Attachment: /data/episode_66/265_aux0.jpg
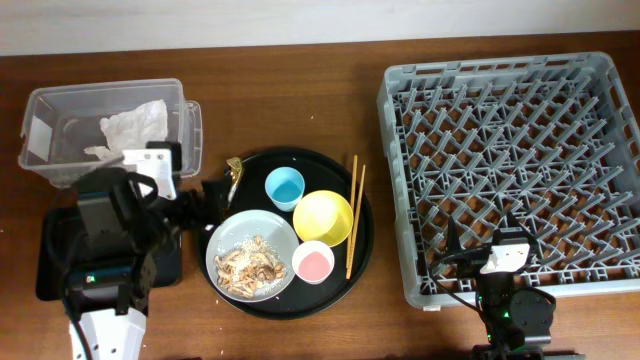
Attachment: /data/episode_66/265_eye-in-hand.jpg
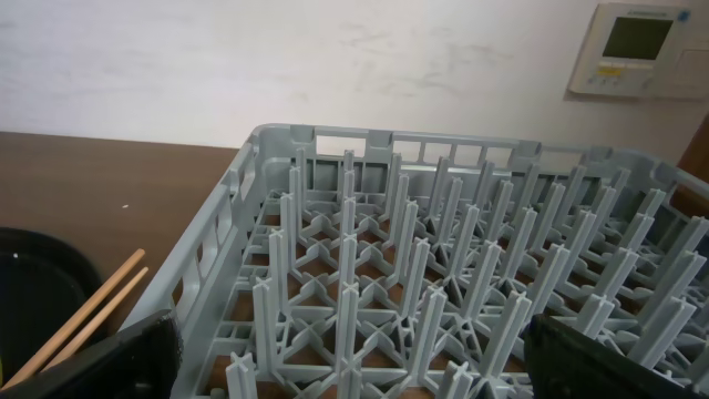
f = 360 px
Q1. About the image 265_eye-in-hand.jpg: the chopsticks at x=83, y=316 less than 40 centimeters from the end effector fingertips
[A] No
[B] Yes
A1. B

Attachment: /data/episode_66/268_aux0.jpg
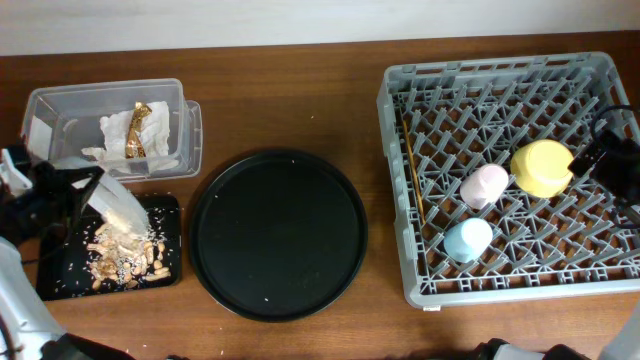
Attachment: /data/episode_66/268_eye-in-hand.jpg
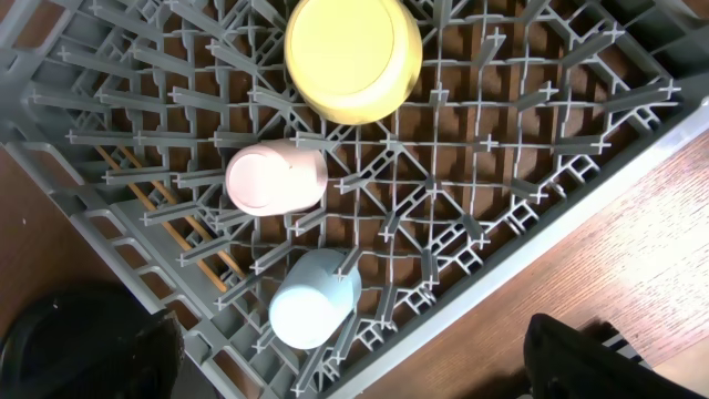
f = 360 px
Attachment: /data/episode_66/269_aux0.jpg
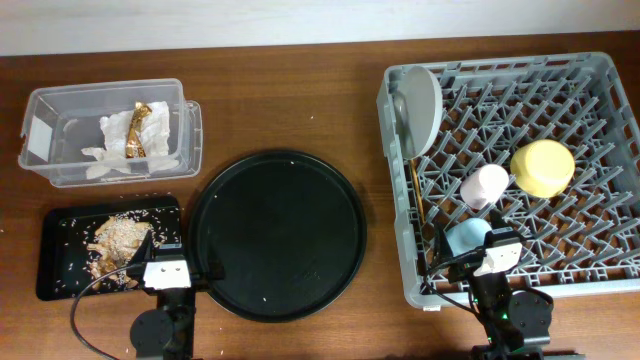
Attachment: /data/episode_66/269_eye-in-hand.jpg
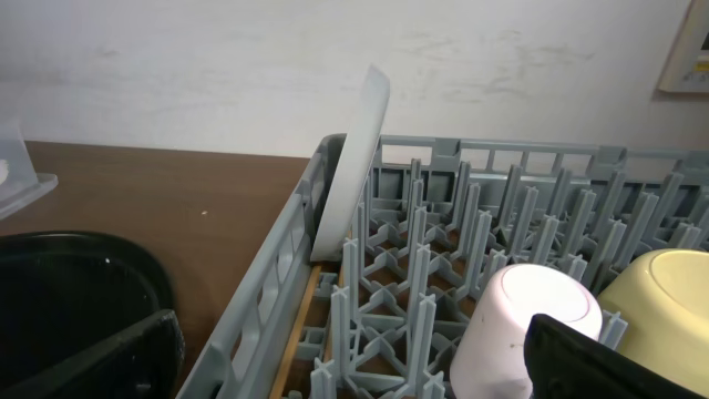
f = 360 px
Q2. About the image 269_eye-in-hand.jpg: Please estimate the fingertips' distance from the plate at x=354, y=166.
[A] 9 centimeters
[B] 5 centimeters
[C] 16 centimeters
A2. C

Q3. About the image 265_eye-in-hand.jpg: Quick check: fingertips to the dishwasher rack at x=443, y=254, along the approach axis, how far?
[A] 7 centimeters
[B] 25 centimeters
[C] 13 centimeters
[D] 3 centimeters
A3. B

